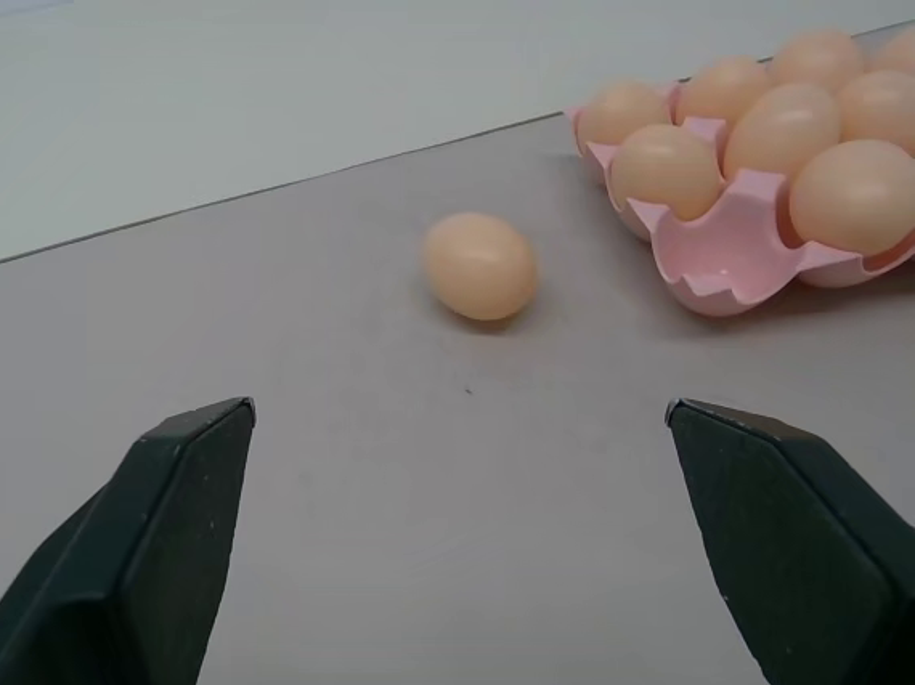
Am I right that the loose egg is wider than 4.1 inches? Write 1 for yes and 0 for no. 0
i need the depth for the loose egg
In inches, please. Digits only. 9.1
